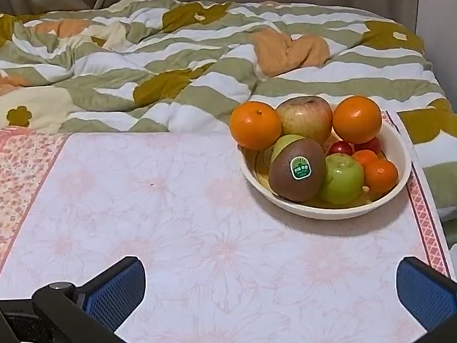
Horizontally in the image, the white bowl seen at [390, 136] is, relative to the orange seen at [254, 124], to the right.
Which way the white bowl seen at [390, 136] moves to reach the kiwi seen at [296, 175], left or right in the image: left.
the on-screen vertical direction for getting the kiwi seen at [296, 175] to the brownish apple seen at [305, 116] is up
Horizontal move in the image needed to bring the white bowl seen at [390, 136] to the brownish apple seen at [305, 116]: left.
